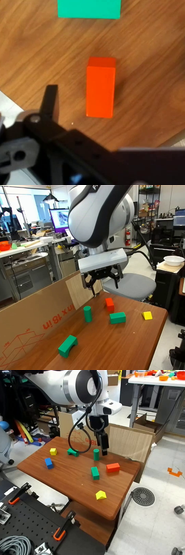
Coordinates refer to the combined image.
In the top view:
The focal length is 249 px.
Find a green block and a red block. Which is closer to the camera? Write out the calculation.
Green block: pixel (89, 1), depth ≈ 24.3 cm
Red block: pixel (100, 90), depth ≈ 27.1 cm
Comparison: 24.3 < 27.1
Closer: green block
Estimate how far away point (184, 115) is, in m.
0.310
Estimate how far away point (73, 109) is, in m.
0.329
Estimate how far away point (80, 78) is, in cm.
30.9
